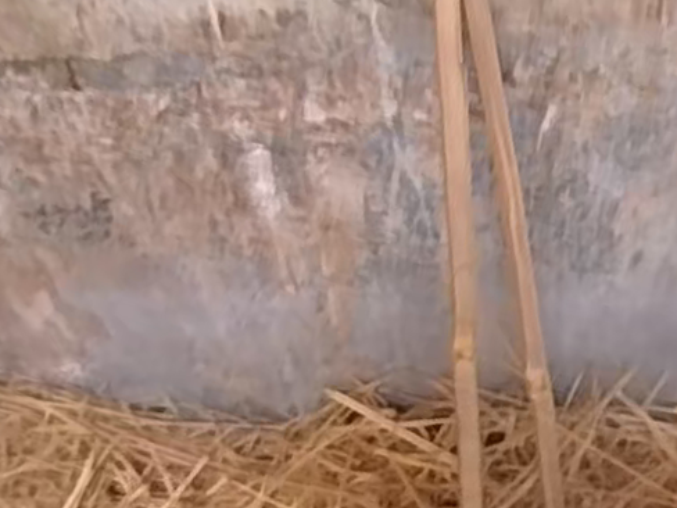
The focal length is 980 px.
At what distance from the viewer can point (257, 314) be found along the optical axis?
3.036 ft

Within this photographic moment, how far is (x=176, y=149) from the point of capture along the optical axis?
79.0 cm

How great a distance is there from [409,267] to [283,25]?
0.25 metres

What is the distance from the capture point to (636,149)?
2.373 feet

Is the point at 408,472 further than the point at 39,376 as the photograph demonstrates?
No

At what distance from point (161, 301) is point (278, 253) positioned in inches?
5.71

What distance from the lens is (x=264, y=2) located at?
2.238ft

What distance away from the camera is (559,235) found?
79.8 centimetres

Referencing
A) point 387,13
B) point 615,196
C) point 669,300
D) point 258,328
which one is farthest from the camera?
point 258,328

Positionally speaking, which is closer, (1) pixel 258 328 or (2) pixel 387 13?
(2) pixel 387 13

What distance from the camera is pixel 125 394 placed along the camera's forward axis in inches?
40.83

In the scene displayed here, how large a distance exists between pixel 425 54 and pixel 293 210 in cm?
19.1

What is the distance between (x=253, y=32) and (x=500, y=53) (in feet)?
0.57

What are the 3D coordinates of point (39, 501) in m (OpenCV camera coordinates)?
(-0.311, 0.261, 1.063)

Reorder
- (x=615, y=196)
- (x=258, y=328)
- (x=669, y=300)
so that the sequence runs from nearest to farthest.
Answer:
(x=615, y=196) < (x=669, y=300) < (x=258, y=328)

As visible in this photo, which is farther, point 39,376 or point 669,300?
point 39,376

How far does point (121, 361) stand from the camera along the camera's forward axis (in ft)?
3.31

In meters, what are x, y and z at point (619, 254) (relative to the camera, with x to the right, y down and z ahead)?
(0.237, 0.000, 0.806)

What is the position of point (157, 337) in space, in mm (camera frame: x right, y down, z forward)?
(-175, 82, 979)

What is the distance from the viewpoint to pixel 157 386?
1032 millimetres

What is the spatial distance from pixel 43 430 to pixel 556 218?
59.0cm

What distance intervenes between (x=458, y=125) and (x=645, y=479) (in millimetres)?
401

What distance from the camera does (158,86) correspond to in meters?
0.74
